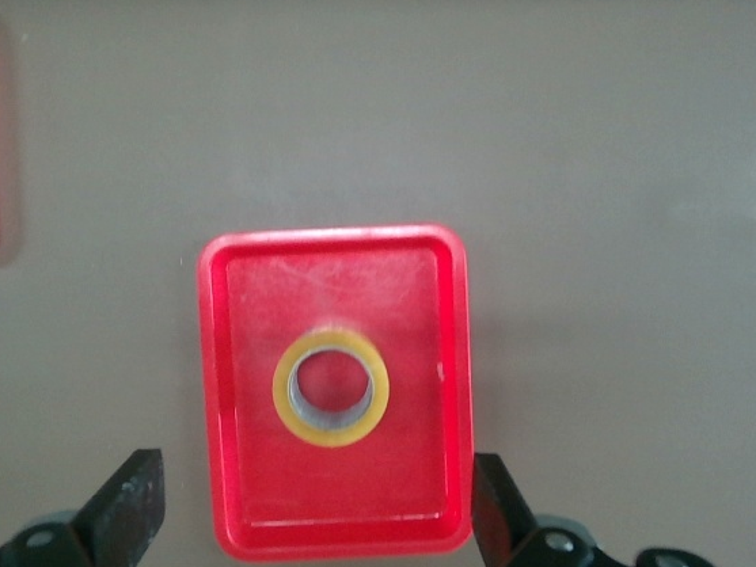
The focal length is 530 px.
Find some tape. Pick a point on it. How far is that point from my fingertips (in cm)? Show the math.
Where the fingertips would meet: pixel (323, 465), depth ≈ 16.4 cm
Tape: pixel (322, 427), depth ≈ 51.1 cm
Ahead = object depth − fingertip depth = 51.1 − 16.4 = 34.7 cm
Right of the fingertips ≈ -2.4 cm
Down from the fingertips ≈ 8.9 cm
Straight-line distance = √(ahead² + right² + down²) = √(34.7² + (-2.4)² + 8.9²) = 35.9 cm
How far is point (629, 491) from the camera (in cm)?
55.3
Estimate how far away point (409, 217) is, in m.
0.545
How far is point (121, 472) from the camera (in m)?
0.135
